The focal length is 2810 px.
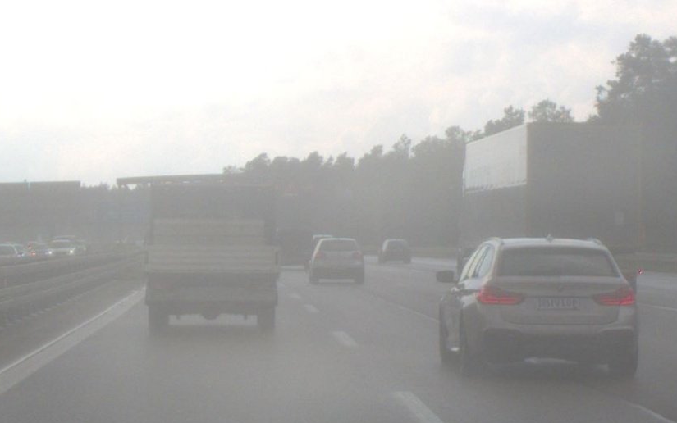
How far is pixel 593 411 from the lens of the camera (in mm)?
27603

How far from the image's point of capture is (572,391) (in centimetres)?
2746

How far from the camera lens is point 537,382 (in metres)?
27.6

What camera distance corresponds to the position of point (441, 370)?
90.6ft

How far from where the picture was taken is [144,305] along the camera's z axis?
41132mm

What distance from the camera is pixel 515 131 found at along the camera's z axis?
60.9m

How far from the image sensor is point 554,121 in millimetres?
60801
